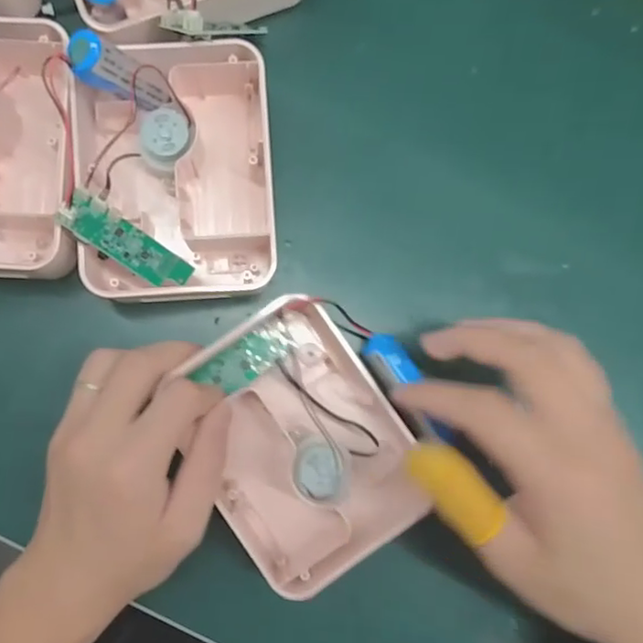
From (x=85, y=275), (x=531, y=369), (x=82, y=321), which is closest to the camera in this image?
(x=531, y=369)

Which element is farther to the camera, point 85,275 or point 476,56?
point 476,56

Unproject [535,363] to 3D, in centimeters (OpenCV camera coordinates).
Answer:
(9.1, 1.8, 27.2)

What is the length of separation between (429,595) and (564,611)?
13.3 cm

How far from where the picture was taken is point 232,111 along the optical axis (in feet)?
1.153

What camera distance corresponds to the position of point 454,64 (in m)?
0.376

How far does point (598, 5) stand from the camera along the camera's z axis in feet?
1.276

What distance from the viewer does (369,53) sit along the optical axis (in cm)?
37.5

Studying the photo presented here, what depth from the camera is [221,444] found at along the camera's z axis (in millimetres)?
298

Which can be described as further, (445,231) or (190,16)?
(445,231)

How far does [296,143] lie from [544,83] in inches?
5.86

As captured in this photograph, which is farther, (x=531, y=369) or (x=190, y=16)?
(x=190, y=16)

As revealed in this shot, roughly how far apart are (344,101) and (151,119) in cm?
12.1

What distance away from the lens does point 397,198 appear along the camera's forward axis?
1.243 feet

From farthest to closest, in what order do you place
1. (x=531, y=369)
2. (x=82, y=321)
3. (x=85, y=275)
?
(x=82, y=321)
(x=85, y=275)
(x=531, y=369)

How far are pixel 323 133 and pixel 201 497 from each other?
22.0cm

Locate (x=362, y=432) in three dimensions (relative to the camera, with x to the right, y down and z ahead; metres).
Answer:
(0.021, 0.059, 0.330)

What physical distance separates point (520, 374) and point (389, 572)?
189 mm

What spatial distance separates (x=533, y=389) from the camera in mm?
267

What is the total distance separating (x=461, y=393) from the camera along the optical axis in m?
0.273

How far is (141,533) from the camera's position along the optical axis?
272 millimetres

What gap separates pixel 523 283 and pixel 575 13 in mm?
166

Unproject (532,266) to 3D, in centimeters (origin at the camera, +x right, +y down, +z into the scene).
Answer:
(12.2, -3.2, 37.2)
